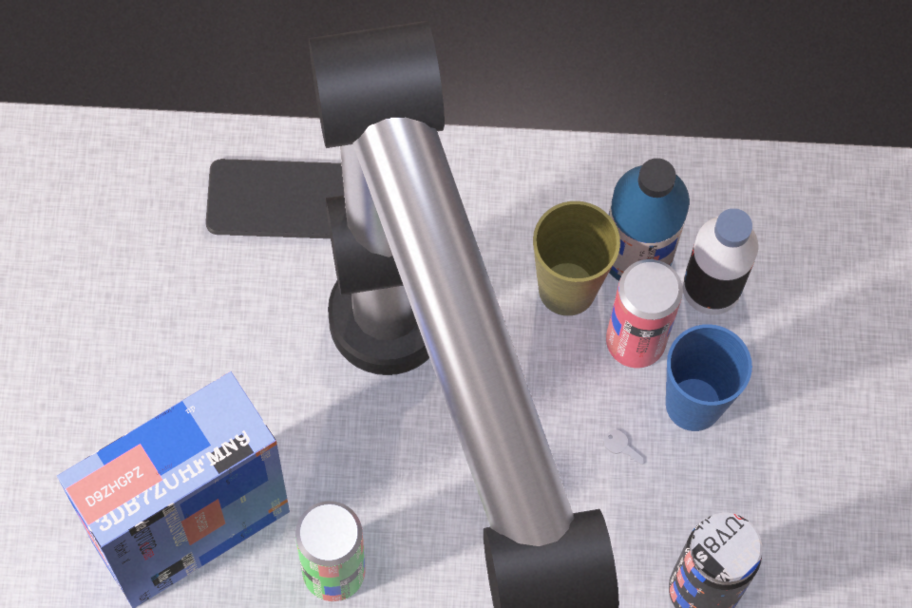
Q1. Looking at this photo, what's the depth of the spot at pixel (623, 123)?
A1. 282 centimetres

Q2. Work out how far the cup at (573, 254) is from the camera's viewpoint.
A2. 198 centimetres

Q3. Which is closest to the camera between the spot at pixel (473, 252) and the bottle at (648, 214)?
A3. The spot at pixel (473, 252)

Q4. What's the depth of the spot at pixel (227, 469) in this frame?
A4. 171 centimetres

